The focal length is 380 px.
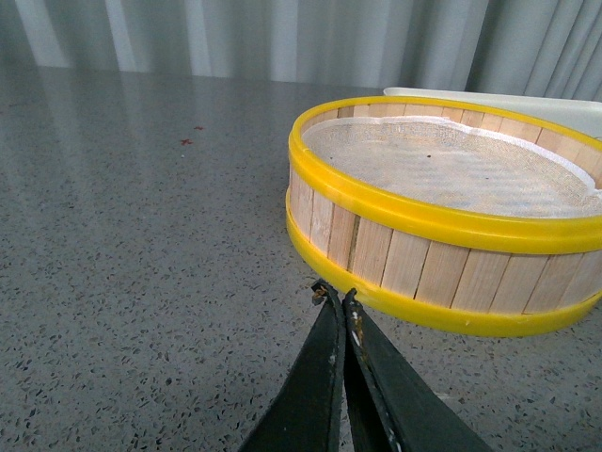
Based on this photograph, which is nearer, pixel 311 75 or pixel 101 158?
pixel 101 158

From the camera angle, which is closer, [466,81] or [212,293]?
[212,293]

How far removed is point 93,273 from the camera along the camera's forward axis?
0.704ft

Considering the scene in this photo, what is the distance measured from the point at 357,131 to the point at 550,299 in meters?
0.204

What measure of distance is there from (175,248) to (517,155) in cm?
28.2

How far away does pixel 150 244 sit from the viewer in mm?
242

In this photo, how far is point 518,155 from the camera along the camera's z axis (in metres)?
0.312

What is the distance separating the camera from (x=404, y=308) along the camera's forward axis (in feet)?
0.626

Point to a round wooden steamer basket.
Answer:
[451, 207]

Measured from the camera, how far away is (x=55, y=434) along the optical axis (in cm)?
13.8

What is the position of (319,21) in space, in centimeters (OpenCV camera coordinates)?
(3.3, -37.1, 65.8)

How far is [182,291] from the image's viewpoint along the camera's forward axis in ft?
0.676

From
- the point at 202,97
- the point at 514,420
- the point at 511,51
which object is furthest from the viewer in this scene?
the point at 511,51

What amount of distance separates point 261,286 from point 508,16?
2.196 feet

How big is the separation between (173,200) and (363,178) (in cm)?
14.7

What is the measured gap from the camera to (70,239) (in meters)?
0.242

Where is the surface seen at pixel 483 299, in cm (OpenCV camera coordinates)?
(8.8, 3.3, 17.9)

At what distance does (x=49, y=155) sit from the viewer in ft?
1.168
